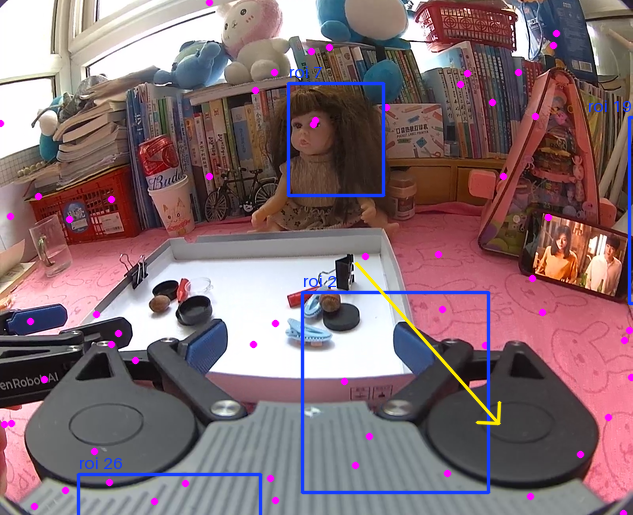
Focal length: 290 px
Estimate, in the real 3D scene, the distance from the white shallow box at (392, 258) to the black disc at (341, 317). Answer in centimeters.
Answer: 8.5
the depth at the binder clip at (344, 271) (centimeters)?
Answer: 29.4
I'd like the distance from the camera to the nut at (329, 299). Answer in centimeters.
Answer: 25.6
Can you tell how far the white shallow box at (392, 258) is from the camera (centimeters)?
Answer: 29.4
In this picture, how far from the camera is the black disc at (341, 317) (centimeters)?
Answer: 25.5
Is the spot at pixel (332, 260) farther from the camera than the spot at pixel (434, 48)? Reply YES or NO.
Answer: NO
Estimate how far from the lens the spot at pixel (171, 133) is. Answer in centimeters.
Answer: 49.2
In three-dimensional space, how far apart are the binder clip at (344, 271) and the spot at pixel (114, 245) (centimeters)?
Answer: 48.4
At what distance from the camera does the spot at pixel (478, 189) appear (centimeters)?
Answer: 34.9
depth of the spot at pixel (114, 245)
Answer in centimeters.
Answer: 50.2
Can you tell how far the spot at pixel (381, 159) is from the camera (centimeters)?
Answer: 39.6
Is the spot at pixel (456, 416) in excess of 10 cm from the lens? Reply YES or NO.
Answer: NO
